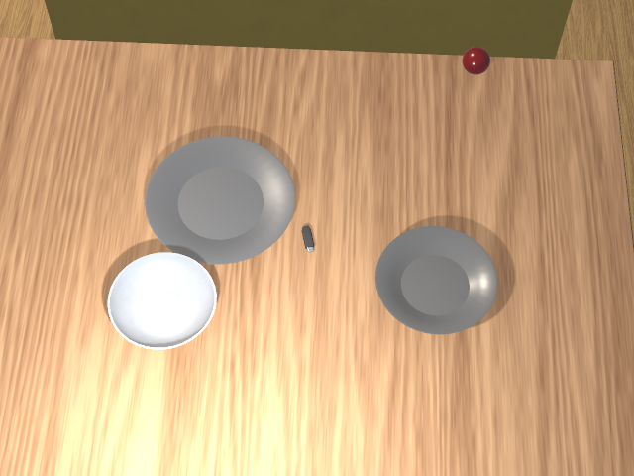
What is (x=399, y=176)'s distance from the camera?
1.656 metres

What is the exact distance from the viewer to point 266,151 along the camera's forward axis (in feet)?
5.434

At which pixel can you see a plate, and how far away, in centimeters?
[220,199], 162.8 centimeters

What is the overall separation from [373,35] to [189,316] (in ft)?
3.061

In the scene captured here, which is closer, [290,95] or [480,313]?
[480,313]

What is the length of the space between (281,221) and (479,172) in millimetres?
302

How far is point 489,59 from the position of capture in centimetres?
172.6

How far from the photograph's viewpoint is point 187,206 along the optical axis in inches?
63.86

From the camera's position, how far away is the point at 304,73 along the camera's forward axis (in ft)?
5.731

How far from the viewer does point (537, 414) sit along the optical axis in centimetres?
147.6

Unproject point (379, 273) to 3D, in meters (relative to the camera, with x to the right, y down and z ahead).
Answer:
(0.086, 0.048, 1.554)

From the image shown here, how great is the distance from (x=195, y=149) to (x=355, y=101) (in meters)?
0.254

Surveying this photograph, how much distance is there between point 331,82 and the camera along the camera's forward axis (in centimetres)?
173.9

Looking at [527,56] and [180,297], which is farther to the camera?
[527,56]

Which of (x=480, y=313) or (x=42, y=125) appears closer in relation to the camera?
(x=480, y=313)

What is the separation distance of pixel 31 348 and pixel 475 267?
610mm

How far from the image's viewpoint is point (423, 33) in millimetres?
2253

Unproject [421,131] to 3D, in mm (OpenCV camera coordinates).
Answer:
(156, -159, 1695)
